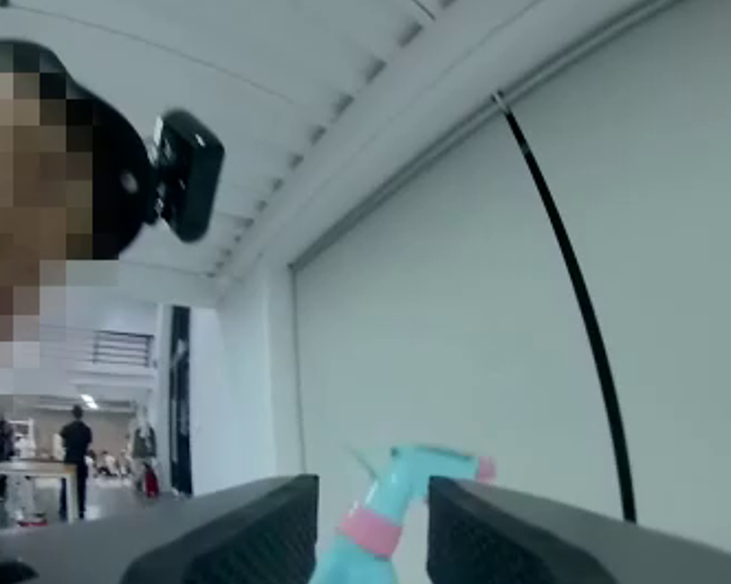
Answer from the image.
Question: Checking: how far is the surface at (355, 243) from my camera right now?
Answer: 1958mm

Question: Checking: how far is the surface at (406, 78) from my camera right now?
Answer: 1397mm

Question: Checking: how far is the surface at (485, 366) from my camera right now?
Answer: 1182mm

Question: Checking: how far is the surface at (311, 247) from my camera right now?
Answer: 2329mm

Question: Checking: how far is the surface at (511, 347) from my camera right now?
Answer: 1113mm

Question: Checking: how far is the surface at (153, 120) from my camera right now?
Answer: 1501mm

